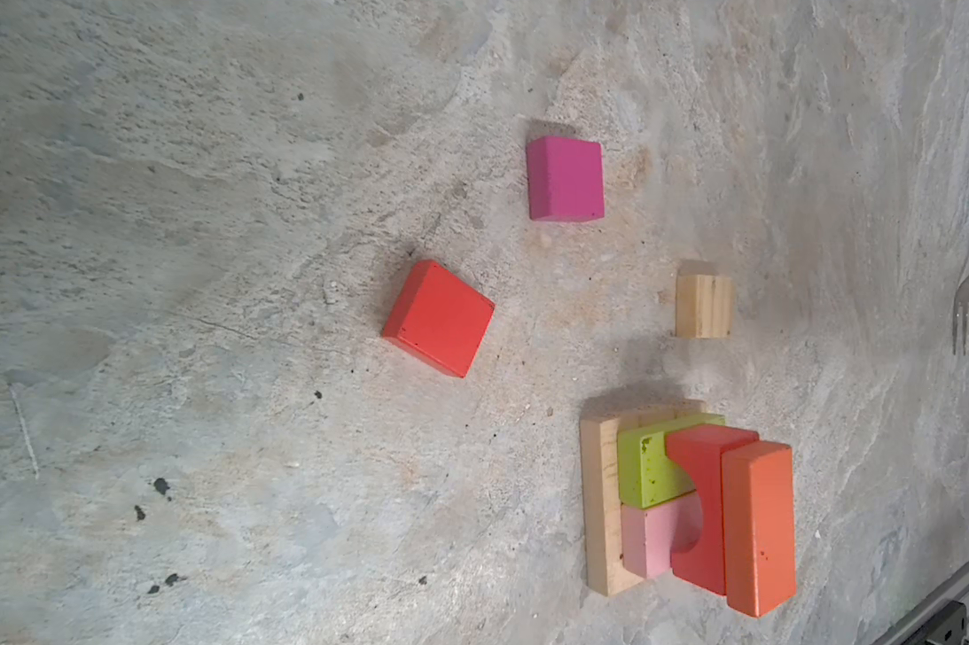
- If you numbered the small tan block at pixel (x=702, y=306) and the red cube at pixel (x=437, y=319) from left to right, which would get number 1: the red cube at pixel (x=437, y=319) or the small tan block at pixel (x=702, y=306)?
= the red cube
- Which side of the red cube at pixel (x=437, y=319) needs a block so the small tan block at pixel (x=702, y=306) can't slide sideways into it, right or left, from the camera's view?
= right
